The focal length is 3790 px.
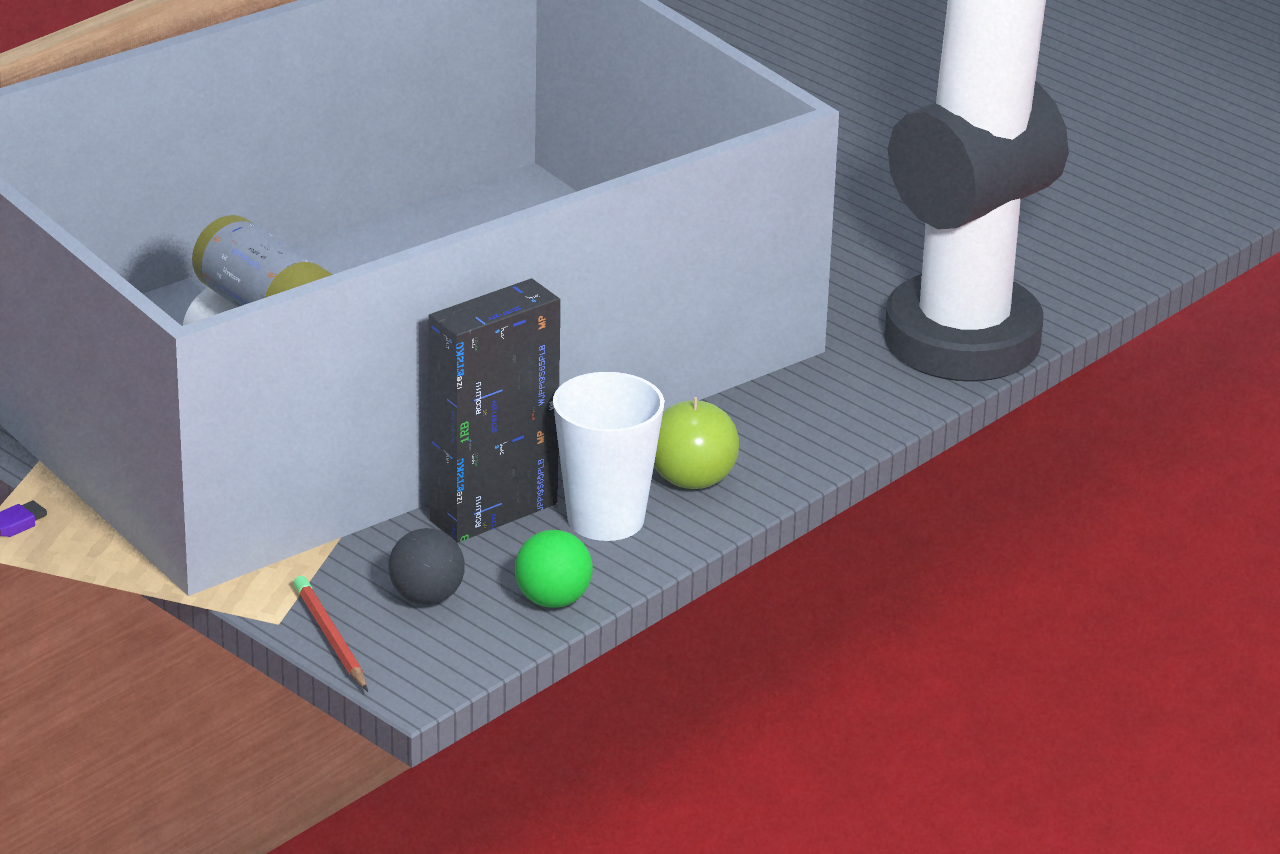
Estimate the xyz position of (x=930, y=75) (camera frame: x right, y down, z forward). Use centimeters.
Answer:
(26.8, -32.4, 349.3)

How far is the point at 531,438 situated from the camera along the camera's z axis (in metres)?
2.832

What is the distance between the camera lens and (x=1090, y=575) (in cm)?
441.2

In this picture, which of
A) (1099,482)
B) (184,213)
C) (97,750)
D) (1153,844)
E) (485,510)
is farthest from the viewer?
(1099,482)

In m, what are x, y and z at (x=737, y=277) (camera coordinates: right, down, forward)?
(0.076, -0.117, 2.974)

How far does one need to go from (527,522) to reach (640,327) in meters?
0.186

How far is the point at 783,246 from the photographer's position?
117.72 inches

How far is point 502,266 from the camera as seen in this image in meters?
2.812

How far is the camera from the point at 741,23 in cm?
357.3

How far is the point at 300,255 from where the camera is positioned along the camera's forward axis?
289.9 centimetres

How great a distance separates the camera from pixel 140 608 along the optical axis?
11.971 feet

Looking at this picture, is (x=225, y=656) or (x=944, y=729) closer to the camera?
(x=225, y=656)

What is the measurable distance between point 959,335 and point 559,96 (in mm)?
447

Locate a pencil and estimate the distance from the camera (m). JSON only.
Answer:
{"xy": [330, 630], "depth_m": 2.720}

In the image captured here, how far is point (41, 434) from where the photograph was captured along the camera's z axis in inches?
114.01

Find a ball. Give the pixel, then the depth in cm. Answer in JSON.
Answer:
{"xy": [426, 566], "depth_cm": 273.2}

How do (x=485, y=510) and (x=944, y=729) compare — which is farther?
(x=944, y=729)

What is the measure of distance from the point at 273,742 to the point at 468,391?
1194 mm

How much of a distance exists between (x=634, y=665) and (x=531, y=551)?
151.3 cm
